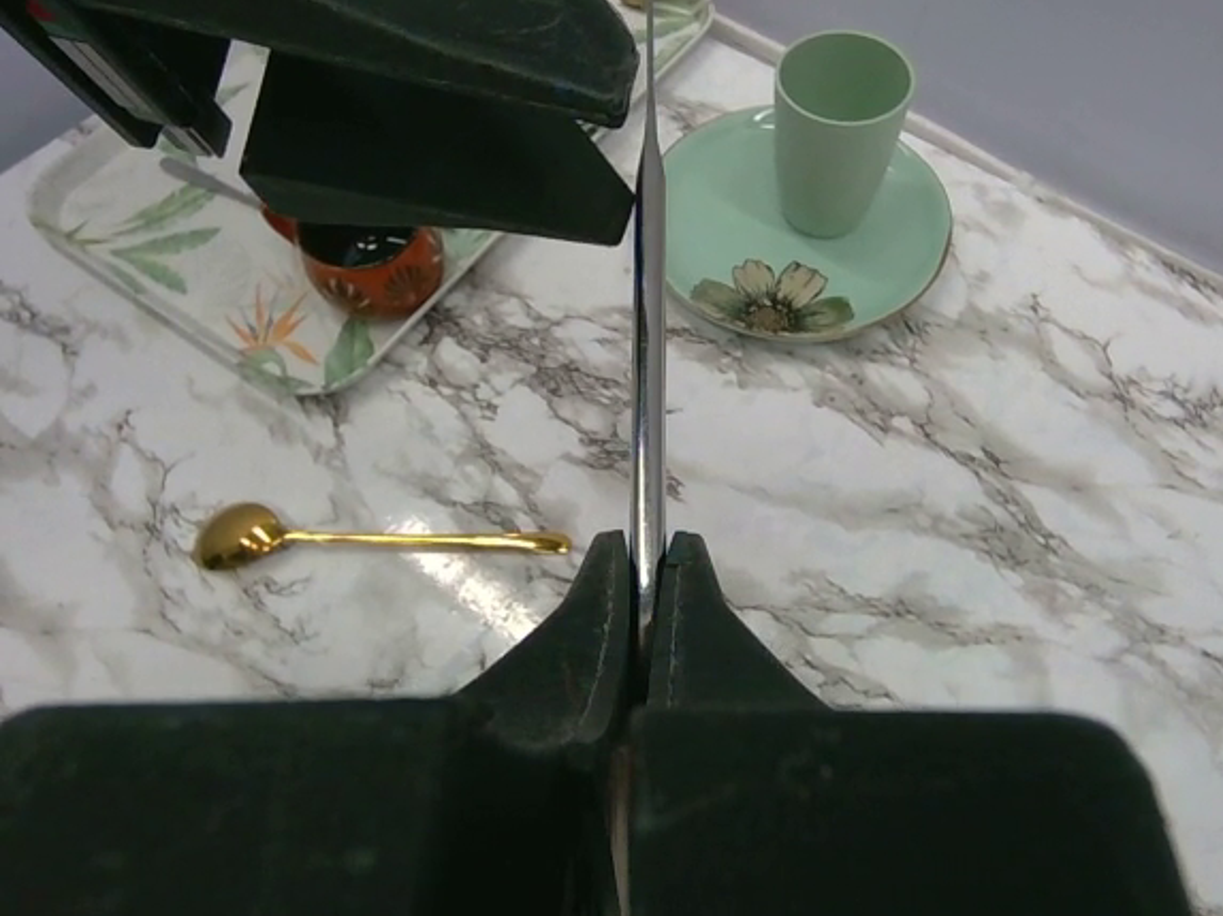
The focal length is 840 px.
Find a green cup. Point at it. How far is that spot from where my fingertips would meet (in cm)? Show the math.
Where the fingertips would meet: at (654, 555), depth ≈ 14.9 cm
Green cup: at (842, 92), depth ≈ 49.5 cm
Forward = object depth − fingertip depth = 49.5 − 14.9 = 34.6 cm
Right of the fingertips ≈ 9.7 cm
Down from the fingertips ≈ -22.8 cm
Distance = √(forward² + right² + down²) = √(34.6² + 9.7² + (-22.8)²) = 42.6 cm
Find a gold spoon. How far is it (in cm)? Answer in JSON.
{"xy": [244, 534], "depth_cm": 45.6}
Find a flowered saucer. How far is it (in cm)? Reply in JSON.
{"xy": [765, 280], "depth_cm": 52.9}
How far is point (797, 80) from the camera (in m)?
0.482
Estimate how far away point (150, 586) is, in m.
0.451
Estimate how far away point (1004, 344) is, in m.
0.514
